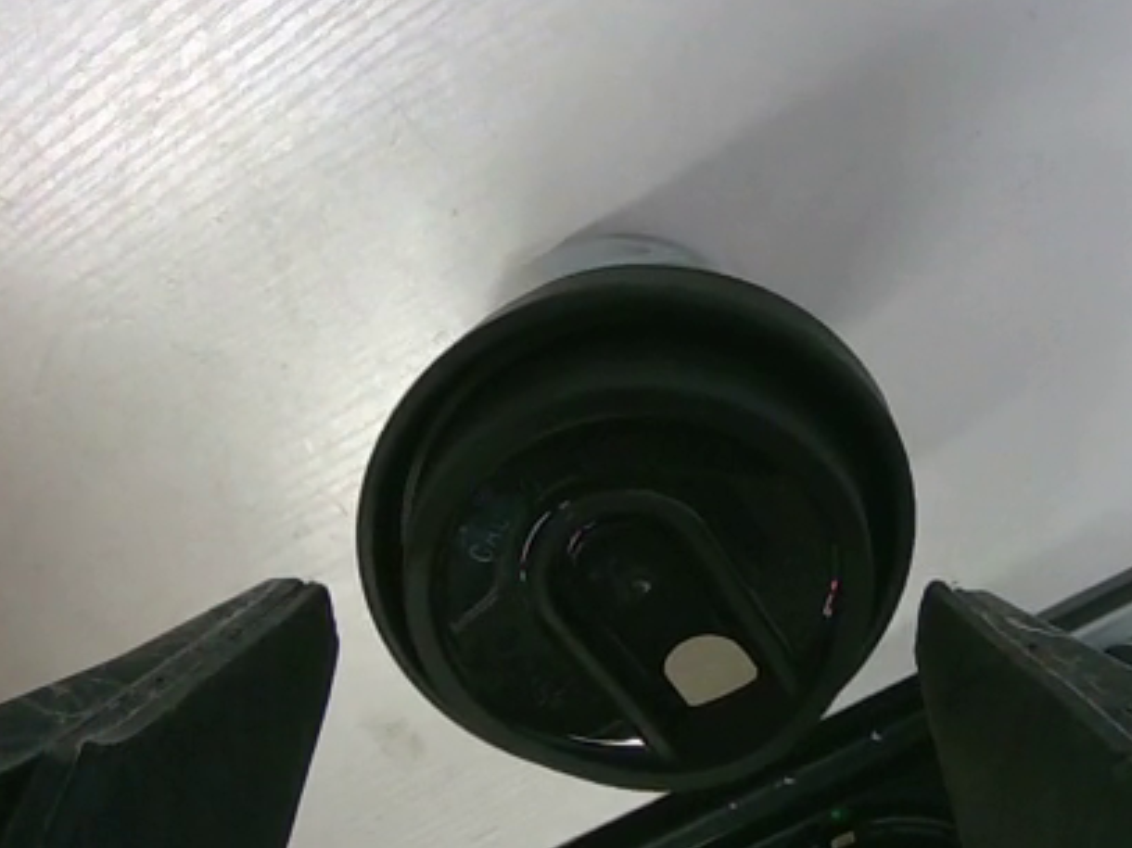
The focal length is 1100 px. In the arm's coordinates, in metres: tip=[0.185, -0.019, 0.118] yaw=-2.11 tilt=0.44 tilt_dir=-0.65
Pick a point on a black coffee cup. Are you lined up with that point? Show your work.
Black coffee cup: at (641, 499)
Going straight down, the gripper lands at: (602, 513)
Error right in the picture: about 0.007 m
Error up in the picture: about 0.003 m
Picture right, in the arm's axes = (cos(yaw), sin(yaw)) = (cos(-2.11), sin(-2.11)) = (-0.513, -0.858)
Picture up, in the arm's axes = (-sin(yaw), cos(yaw)) = (0.858, -0.513)
Move = error right * picture right + error up * picture up = 0.007 * (-0.513, -0.858) + 0.003 * (0.858, -0.513) = (-0.001, -0.008) m
Goal = tip + move = (0.185, -0.019) + (-0.001, -0.008) = (0.184, -0.027) m
Length of the move = sqrt((-0.001)^2 + (-0.008)^2) = 0.008 m
Lined up (within 0.02 m)? 0.008 < 0.02, so yes
